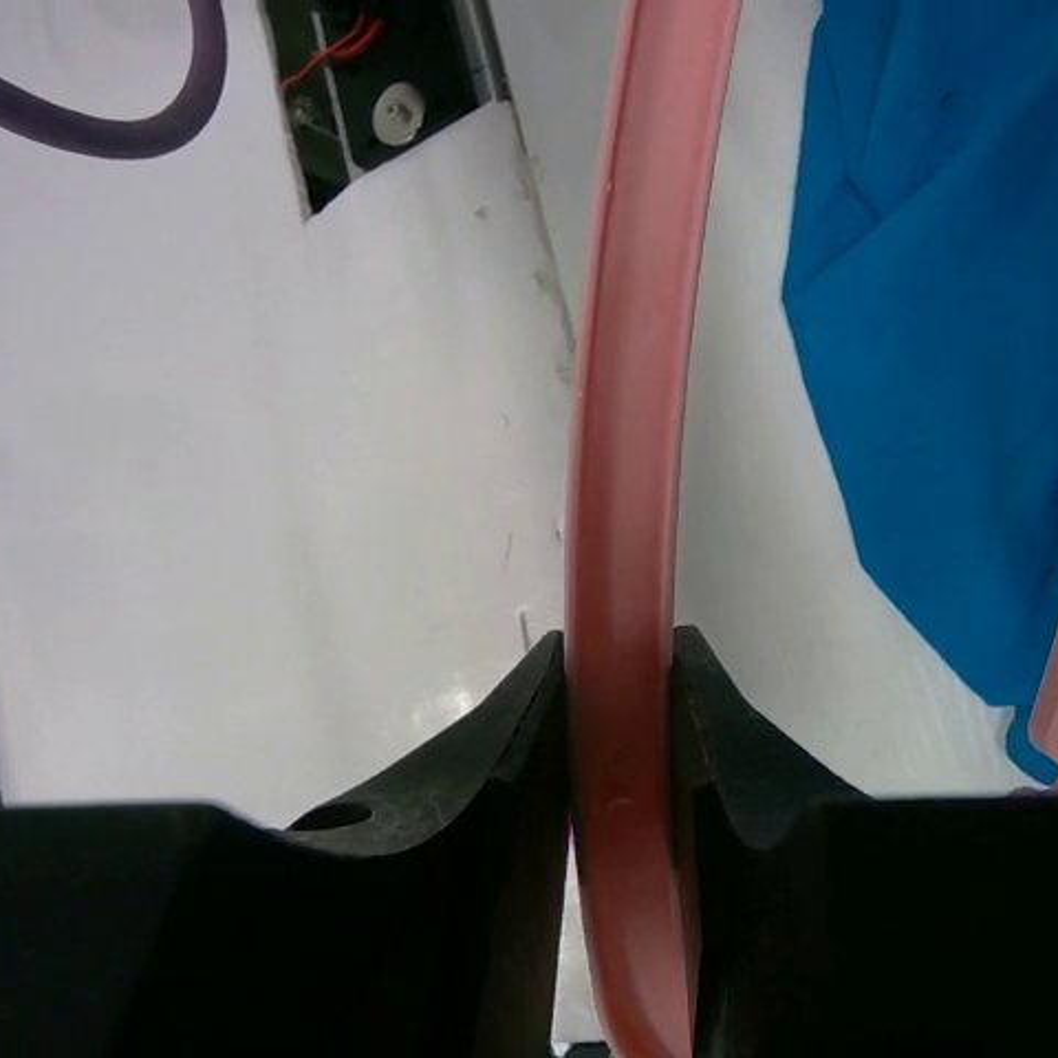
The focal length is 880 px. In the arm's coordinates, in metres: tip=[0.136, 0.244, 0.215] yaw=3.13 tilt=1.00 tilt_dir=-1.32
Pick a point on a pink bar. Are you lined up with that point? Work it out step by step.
Pink bar: at (620, 397)
Spot straight below the gripper: (837, 622)
Error right in the image ≈ 0.015 m, after correcting for the viewing angle (in raw pixels, the point is left of the landing spot)
Error up in the image ≈ 0.035 m
Image right, in the arm's axes = (cos(yaw), sin(yaw)) = (cos(3.13), sin(3.13)) = (-1.000, 0.012)
Image up, in the arm's axes = (-sin(yaw), cos(yaw)) = (-0.012, -1.000)
Move = error right × image right + error up × image up = 0.015 × (-1.000, 0.012) + 0.035 × (-0.012, -1.000) = (-0.015, -0.035) m
Goal = tip + move = (0.136, 0.244) + (-0.015, -0.035) = (0.121, 0.209) m
Length of the move = √((-0.015)² + (-0.035)²) = 0.038 m
Lined up (within 0.02 m)? 0.038 ≥ 0.02, so no
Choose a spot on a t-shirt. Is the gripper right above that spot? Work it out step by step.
T-shirt: at (984, 287)
Spot straight below the gripper: (837, 622)
Error right in the image ≈ 0.057 m
Error up in the image ≈ 0.110 m
Image right, in the arm's axes = (cos(yaw), sin(yaw)) = (cos(3.13), sin(3.13)) = (-1.000, 0.012)
Image up, in the arm's axes = (-sin(yaw), cos(yaw)) = (-0.012, -1.000)
Move = error right × image right + error up × image up = 0.057 × (-1.000, 0.012) + 0.110 × (-0.012, -1.000) = (-0.058, -0.109) m
Goal = tip + move = (0.136, 0.244) + (-0.058, -0.109) = (0.078, 0.135) m
Length of the move = √((-0.058)² + (-0.109)²) = 0.123 m
Lined up (within 0.02 m)? 0.123 ≥ 0.02, so no
